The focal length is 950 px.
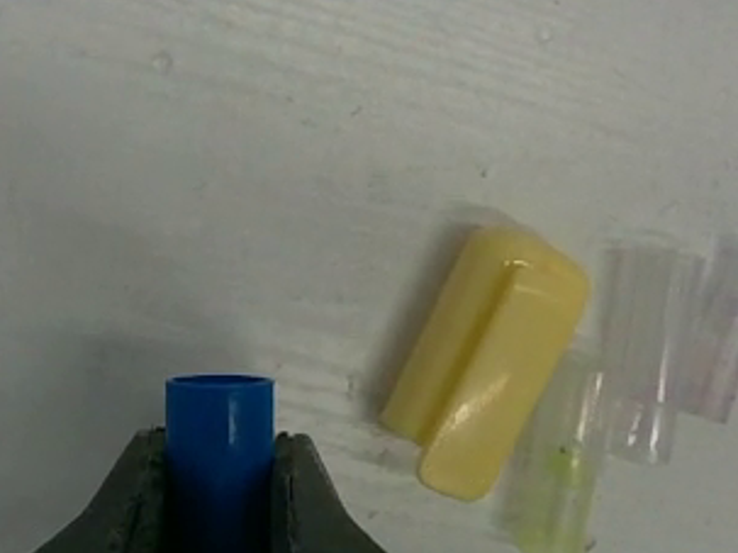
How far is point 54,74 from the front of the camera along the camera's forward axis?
0.476ft

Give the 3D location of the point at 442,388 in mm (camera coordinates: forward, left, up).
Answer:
(160, -12, -19)

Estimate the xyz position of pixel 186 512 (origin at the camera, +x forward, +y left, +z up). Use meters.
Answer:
(0.128, 0.025, -0.033)

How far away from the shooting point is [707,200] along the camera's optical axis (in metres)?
0.183

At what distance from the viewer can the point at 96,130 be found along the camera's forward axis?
0.148 metres

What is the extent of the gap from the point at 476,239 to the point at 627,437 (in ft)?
0.177

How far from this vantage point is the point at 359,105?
160 mm

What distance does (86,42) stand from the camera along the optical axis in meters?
0.146

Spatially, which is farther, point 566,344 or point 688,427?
point 688,427

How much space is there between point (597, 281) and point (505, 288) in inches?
1.16

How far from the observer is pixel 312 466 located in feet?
0.432

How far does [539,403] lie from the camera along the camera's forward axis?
0.179 metres

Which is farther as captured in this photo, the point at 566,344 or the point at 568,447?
the point at 568,447

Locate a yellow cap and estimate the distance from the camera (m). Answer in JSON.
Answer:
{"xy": [483, 359], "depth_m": 0.158}

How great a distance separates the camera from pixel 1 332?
150 millimetres

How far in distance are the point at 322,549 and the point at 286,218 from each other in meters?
0.071

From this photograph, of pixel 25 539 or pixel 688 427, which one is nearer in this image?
pixel 25 539

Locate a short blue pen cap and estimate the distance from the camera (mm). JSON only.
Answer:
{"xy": [220, 466], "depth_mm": 128}

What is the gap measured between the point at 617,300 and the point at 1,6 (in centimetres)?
11.9
